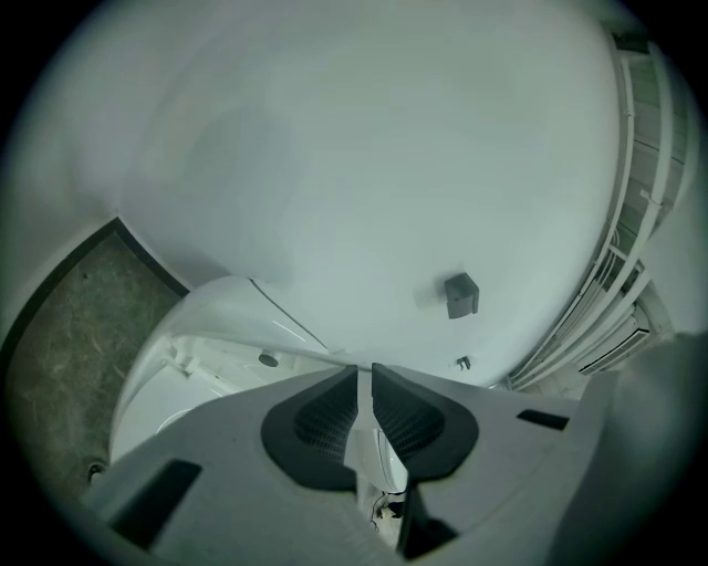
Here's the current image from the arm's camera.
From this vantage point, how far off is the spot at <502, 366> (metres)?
2.120 metres
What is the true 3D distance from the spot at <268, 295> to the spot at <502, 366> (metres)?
3.429 metres
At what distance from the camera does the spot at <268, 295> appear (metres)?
0.309 metres
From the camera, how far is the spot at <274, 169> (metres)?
0.327 metres
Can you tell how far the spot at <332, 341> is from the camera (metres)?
0.835 metres
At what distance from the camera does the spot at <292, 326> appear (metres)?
0.323 metres
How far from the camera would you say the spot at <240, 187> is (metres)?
0.337 metres
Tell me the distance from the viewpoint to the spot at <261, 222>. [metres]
0.408 metres
